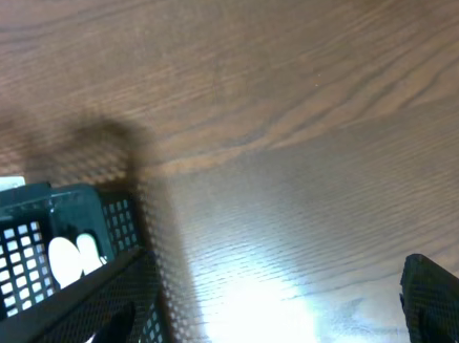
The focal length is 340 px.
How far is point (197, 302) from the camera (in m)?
0.377
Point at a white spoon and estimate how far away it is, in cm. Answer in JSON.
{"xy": [63, 253], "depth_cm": 36.6}
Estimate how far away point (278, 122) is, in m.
0.368
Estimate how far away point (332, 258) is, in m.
0.365
